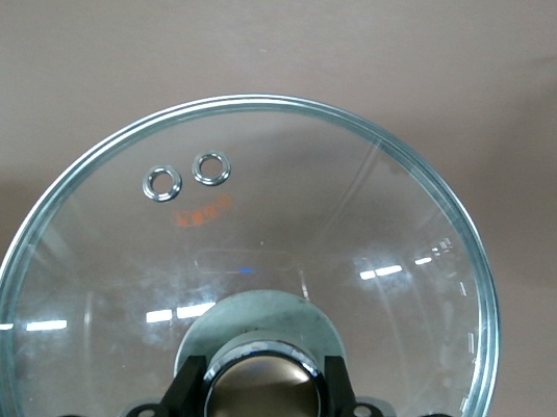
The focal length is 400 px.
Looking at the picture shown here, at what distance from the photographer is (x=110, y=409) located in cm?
18.4

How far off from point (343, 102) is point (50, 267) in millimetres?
342

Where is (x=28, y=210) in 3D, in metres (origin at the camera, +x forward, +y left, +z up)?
(0.504, 0.309, -0.003)

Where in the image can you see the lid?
(245, 231)

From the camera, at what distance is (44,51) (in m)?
0.446

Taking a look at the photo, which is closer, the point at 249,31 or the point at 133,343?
the point at 133,343

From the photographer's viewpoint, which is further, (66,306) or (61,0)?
(61,0)

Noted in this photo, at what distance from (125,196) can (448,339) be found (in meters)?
0.175

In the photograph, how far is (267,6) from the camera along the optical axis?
418 mm

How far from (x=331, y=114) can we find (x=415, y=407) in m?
0.156

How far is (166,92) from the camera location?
17.70 inches

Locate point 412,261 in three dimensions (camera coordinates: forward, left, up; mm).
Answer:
(201, -68, -27)

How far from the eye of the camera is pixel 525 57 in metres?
0.413

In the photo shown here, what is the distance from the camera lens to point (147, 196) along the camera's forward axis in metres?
0.187

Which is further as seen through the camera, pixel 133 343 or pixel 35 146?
pixel 35 146

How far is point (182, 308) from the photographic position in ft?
0.627

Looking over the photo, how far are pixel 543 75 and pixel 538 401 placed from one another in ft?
1.420

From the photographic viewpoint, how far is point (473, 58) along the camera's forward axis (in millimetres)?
417
